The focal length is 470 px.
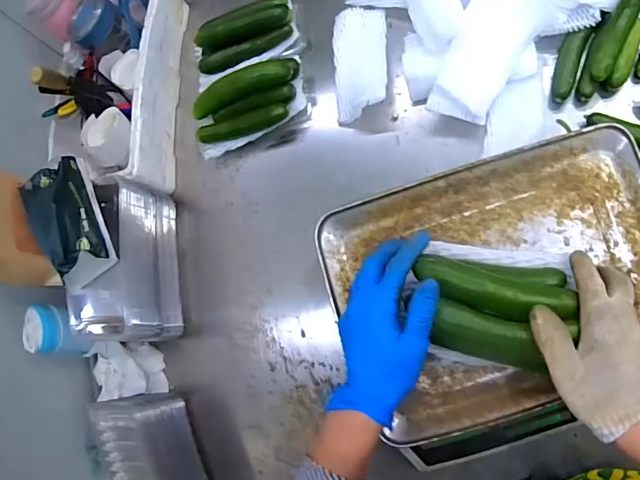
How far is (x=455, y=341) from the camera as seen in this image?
1.233ft

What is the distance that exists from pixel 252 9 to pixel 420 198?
387mm

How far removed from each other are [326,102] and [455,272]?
0.362 m

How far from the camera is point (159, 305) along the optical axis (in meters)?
0.598

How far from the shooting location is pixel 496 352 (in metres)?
0.366

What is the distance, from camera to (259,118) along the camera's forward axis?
1.943ft

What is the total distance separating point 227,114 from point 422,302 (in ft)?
1.378

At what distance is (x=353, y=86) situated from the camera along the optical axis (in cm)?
56.4

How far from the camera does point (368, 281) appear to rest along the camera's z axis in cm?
39.4

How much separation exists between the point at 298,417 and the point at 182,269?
265 millimetres

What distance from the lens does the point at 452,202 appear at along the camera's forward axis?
43.3cm

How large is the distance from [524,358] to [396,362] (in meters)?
0.110

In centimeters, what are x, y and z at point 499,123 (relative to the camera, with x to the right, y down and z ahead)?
(21.1, -14.0, 51.5)

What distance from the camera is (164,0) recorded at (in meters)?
0.664

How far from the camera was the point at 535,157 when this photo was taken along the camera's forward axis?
0.404 metres

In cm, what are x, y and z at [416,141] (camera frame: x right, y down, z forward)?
(11.9, -12.2, 56.7)

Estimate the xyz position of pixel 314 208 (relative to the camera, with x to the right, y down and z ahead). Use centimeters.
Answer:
(-0.7, -3.9, 60.0)
